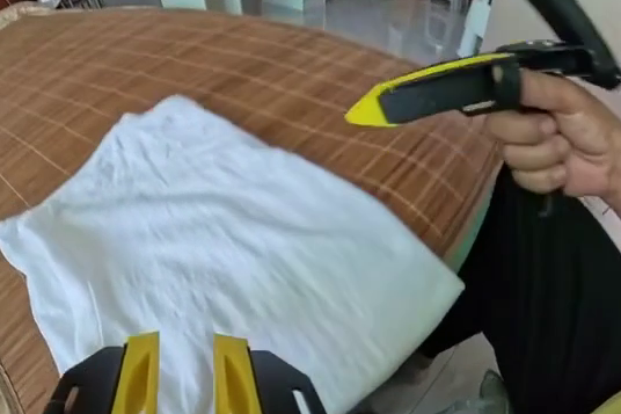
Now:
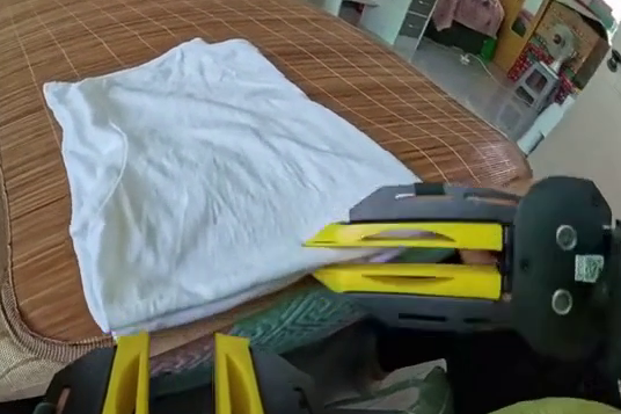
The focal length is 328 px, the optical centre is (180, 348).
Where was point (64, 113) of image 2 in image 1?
[21, 263]
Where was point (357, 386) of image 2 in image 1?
[407, 378]
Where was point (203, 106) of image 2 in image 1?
[163, 202]
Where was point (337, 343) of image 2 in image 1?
hidden
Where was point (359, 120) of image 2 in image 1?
[328, 142]
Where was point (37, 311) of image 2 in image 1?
out of view
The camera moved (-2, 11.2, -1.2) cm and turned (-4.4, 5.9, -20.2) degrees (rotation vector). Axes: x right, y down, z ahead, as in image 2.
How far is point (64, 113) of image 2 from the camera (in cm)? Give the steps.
In image 1: (21, 263)
Lens distortion: too large to triangulate
Depth by eye: about 36.0 cm
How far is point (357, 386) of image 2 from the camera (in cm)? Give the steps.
In image 1: (407, 378)
Lens distortion: too large to triangulate
Depth by eye: about 87.7 cm
